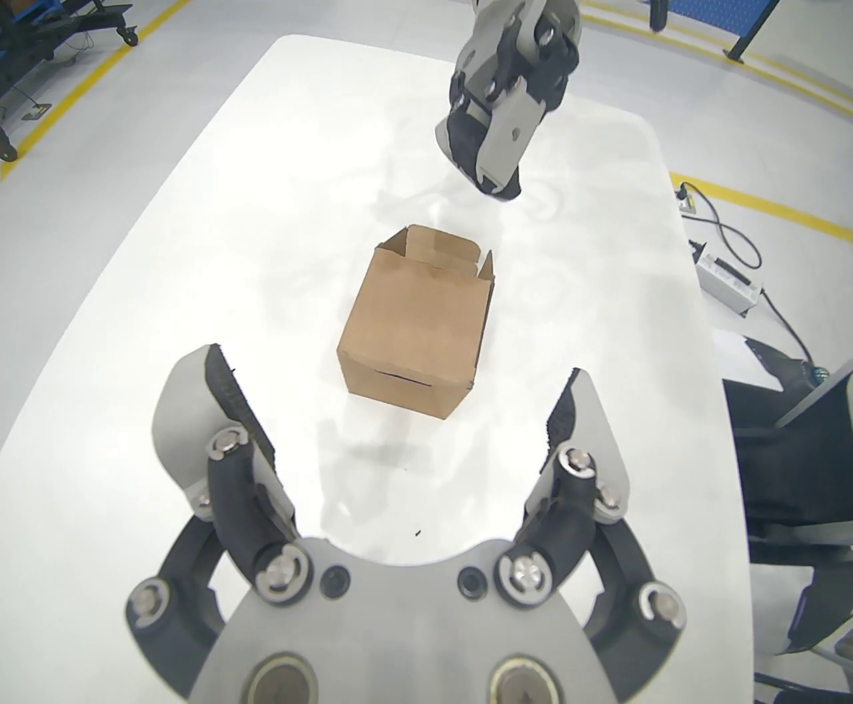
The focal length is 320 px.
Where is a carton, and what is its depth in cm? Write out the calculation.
Location: (421, 322)
Opposite edges: (355, 300), (482, 337)
Apparent span = sqrt((482 - 355)^2 + (337 - 300)^2) = 132 px
Real span ≈ 8.0 cm
Depth = focal length * real span / apparent span = 320 * 8.0 / 132 = 19.4 cm
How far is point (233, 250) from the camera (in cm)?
29.6
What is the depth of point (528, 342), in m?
0.29
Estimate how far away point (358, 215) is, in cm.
32.7
